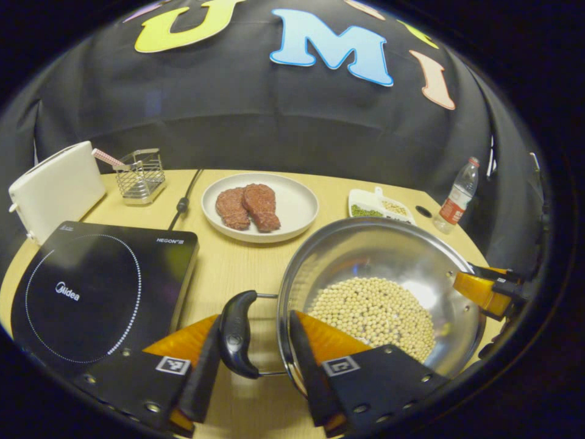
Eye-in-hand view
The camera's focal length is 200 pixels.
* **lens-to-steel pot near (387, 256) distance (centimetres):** 25
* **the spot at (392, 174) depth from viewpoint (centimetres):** 60
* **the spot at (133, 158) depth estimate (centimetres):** 31
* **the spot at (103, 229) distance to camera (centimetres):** 17
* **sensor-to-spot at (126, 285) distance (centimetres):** 13
